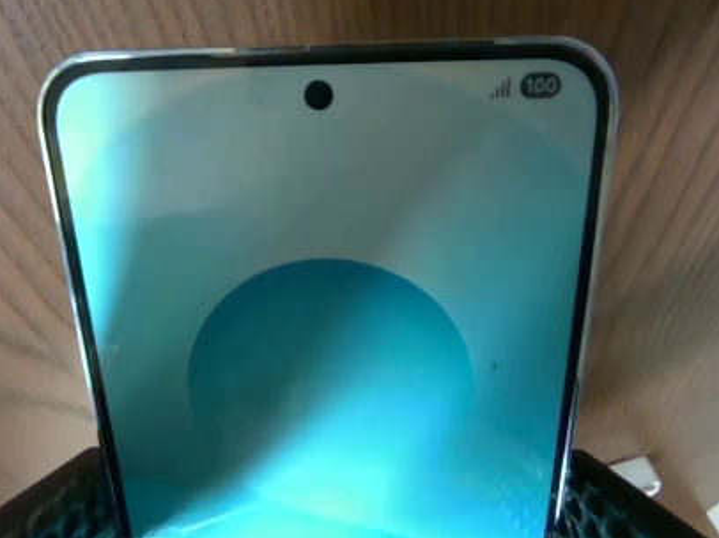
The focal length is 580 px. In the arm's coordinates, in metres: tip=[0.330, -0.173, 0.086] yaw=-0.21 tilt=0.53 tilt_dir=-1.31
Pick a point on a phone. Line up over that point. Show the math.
Phone: pixel (330, 200)
Spot straight below the gripper: (323, 485)
Error right in the image ≈ 0.006 m
Error up in the image ≈ 0.044 m
Image right, in the arm's axes = (cos(yaw), sin(yaw)) = (cos(-0.21), sin(-0.21)) = (0.978, -0.208)
Image up, in the arm's axes = (-sin(yaw), cos(yaw)) = (0.208, 0.978)
Move = error right × image right + error up × image up = 0.006 × (0.978, -0.208) + 0.044 × (0.208, 0.978) = (0.015, 0.042) m
New position = tip + move = (0.330, -0.173) + (0.015, 0.042) = (0.345, -0.131) m
Length of the move = √(0.015² + 0.042²) = 0.045 m
Lined up before moving (within 0.02 m)? 0.045 ≥ 0.02, so no
